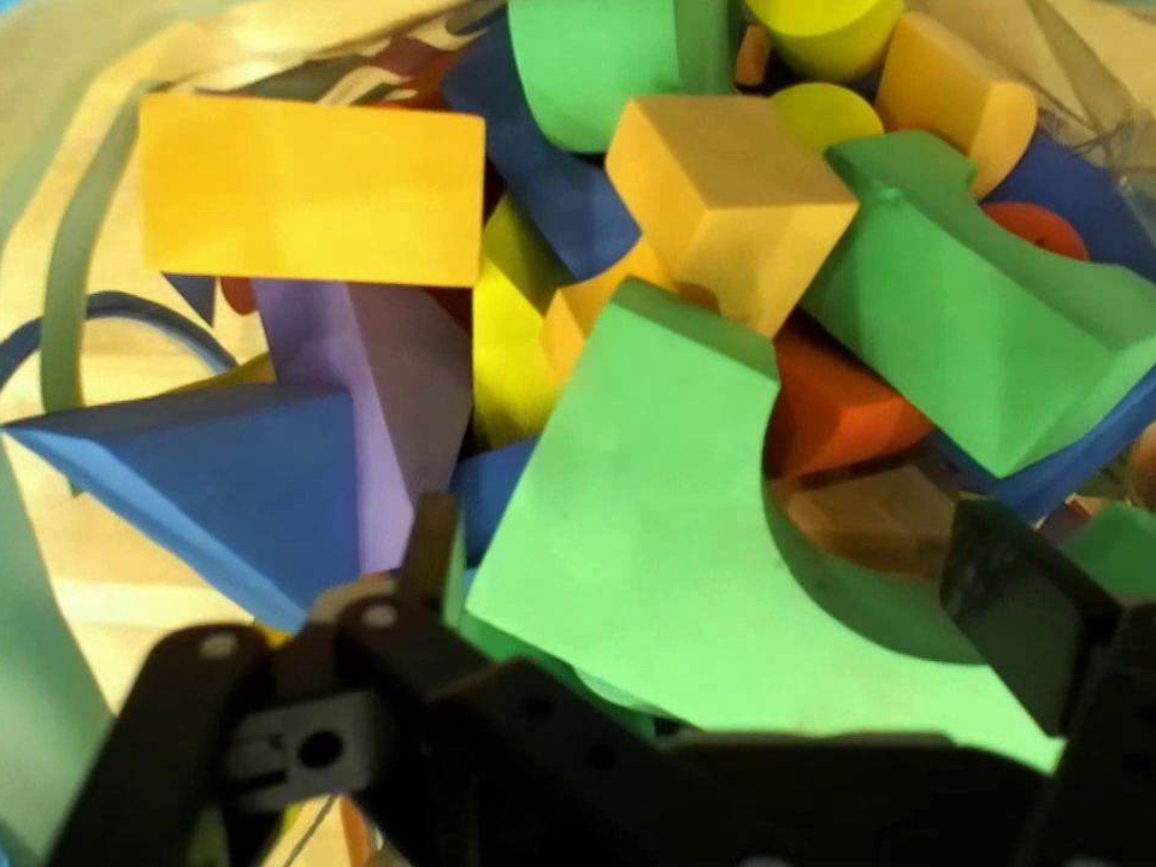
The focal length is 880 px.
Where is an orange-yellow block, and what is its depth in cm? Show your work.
Location: (300, 190)
Opposite edges: (141, 180), (481, 199)
Size in pixels = sqrt((481 - 141)^2 + (199 - 180)^2) = 341 px
Physical size ≈ 7.3 cm
Distance = focal length * physical size / size in pixels = 880 * 7.3 / 341 = 18.8 cm
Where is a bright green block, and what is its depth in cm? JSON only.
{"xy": [606, 52], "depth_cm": 20.7}
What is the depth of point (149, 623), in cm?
46.9
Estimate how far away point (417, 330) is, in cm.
25.7
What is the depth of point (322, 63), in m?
0.222
